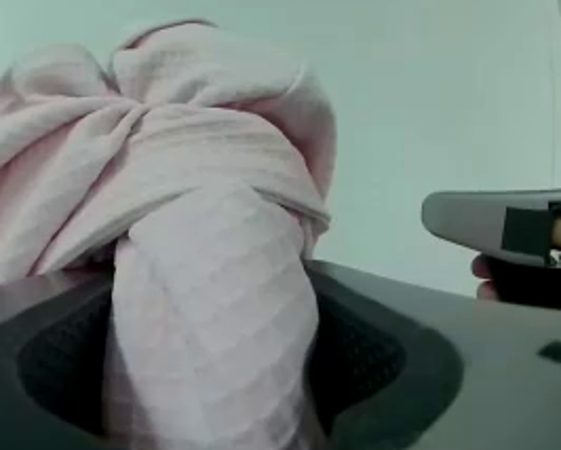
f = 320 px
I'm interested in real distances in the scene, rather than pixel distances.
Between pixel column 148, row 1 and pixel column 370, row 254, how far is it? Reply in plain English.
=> The distance from pixel column 370, row 254 to pixel column 148, row 1 is 1.082 m.
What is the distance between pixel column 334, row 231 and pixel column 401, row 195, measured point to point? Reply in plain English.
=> The segment joining pixel column 334, row 231 and pixel column 401, row 195 has a length of 0.240 m.
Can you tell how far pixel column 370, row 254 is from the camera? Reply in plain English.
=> Pixel column 370, row 254 lies at roughly 1.059 m from the camera.
